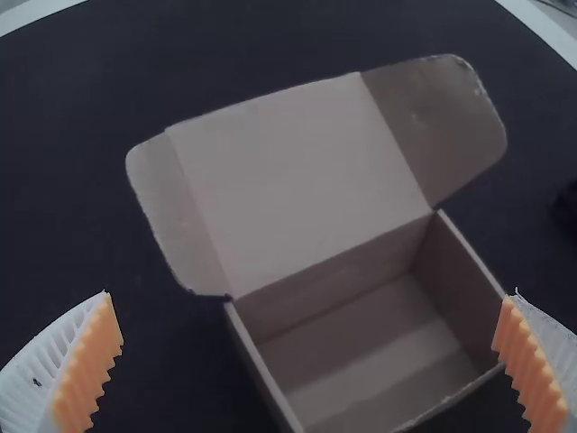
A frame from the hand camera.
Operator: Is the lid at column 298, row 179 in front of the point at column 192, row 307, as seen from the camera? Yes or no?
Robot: yes
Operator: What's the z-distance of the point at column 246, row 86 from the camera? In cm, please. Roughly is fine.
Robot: Close to 58 cm.
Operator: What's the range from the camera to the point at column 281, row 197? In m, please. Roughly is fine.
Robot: Roughly 0.34 m from the viewpoint.
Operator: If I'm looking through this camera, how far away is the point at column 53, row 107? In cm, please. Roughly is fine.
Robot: About 55 cm from the camera.
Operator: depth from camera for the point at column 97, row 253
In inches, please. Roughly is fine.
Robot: Its depth is about 17 in.
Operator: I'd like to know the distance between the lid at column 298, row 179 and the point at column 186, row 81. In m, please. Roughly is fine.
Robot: Around 0.32 m.
